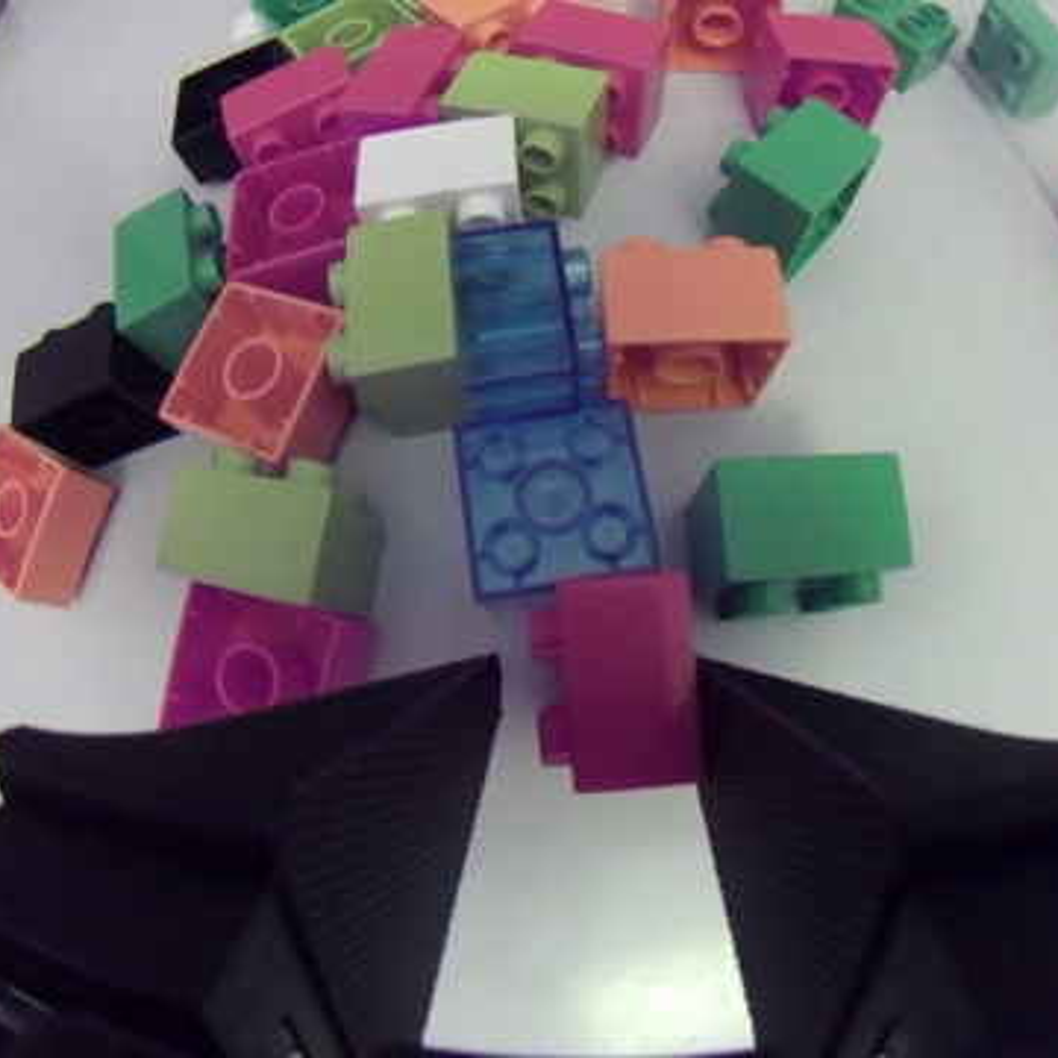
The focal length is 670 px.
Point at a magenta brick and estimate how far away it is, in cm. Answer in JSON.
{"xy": [627, 683], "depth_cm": 9.2}
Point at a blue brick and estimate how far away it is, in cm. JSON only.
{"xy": [545, 509], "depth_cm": 11.1}
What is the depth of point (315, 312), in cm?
11.4
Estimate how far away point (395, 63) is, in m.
0.122
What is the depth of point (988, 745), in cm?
6.6
